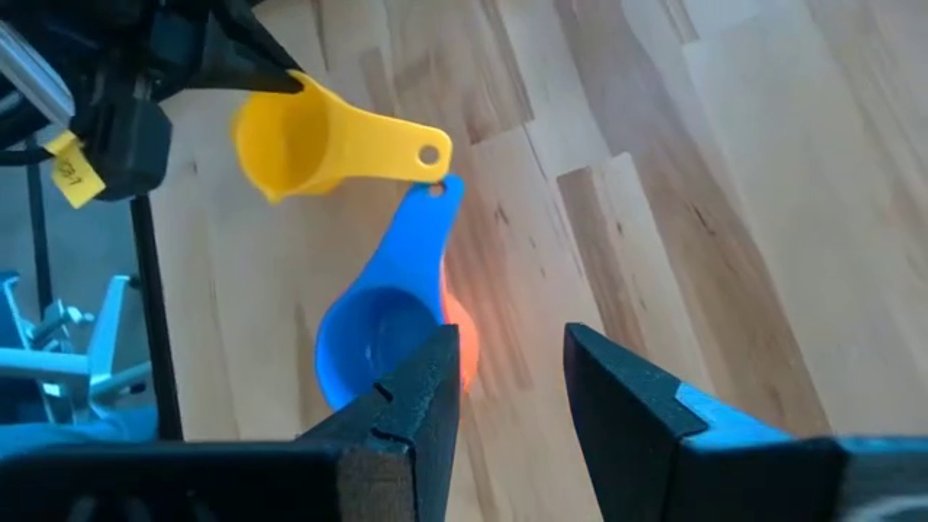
Q1. What's the remaining forward stroke to the blue cup at (380,326)?
A1. around 0.134 m

Q2. How far should you strafe to line up with the blue cup at (380,326)?
A2. 0.062 m to the left

